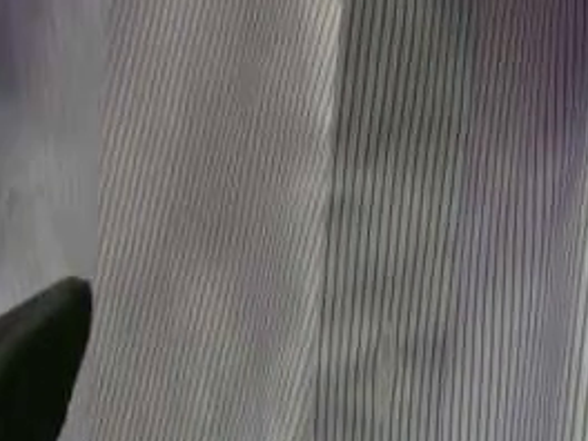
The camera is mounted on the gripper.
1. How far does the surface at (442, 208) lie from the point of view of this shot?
The distance from the camera to the surface at (442, 208) is 21.1 centimetres.
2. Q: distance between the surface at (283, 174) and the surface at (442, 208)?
The estimated distance from the surface at (442, 208) to the surface at (283, 174) is 4.7 centimetres.
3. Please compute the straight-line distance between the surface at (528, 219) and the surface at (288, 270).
The distance from the surface at (528, 219) to the surface at (288, 270) is 6.9 centimetres.
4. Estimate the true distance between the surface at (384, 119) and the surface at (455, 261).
Going straight from the surface at (384, 119) to the surface at (455, 261) covers 3.7 centimetres.
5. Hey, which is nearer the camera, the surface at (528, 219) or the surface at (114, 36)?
The surface at (528, 219) and the surface at (114, 36) differ in depth, and the closer of them is the surface at (528, 219).
